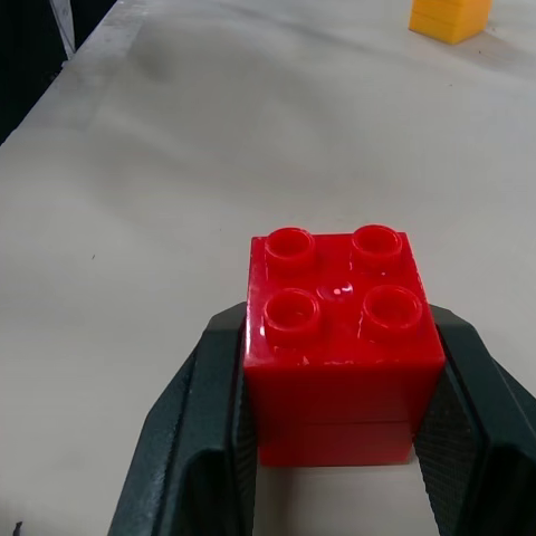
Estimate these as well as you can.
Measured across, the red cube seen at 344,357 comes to 3 cm.
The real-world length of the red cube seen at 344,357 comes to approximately 4 cm.
